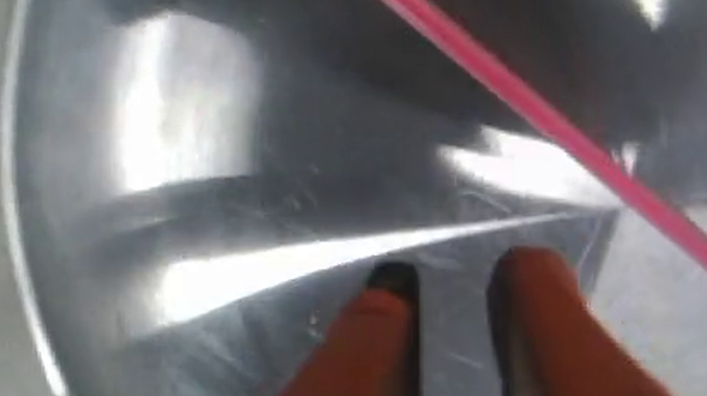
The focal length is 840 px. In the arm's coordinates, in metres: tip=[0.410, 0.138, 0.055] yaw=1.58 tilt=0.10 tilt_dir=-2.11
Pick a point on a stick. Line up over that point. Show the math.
Stick: pixel (543, 108)
Spot straight below the gripper: (484, 160)
Gap right in the image ≈ 0.012 m
Gap up in the image ≈ 0.012 m
Image right, in the arm's axes = (cos(yaw), sin(yaw)) = (cos(1.58), sin(1.58)) = (-0.009, 1.000)
Image up, in the arm's axes = (-sin(yaw), cos(yaw)) = (-1.000, -0.009)
Move = gap right · image right + gap up · image up = 0.012 · (-0.009, 1.000) + 0.012 · (-1.000, -0.009) = (-0.012, 0.012) m
New position = tip + move = (0.410, 0.138) + (-0.012, 0.012) = (0.398, 0.150) m
Length of the move = √((-0.012)² + 0.012²) = 0.017 m
Lined up before the move (within 0.02 m)? 0.017 < 0.02, so yes
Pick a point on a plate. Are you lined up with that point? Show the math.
Plate: pixel (98, 134)
Spot straight below the gripper: (484, 160)
Gap right in the image ≈ -0.084 m
Gap up in the image ≈ 0.004 m
Image right, in the arm's axes = (cos(yaw), sin(yaw)) = (cos(1.58), sin(1.58)) = (-0.009, 1.000)
Image up, in the arm's axes = (-sin(yaw), cos(yaw)) = (-1.000, -0.009)
Move = gap right · image right + gap up · image up = -0.084 · (-0.009, 1.000) + 0.004 · (-1.000, -0.009) = (-0.003, -0.084) m
New position = tip + move = (0.410, 0.138) + (-0.003, -0.084) = (0.407, 0.054) m
Length of the move = √((-0.003)² + (-0.084)²) = 0.084 m
Lined up (within 0.02 m)? 0.084 ≥ 0.02, so no
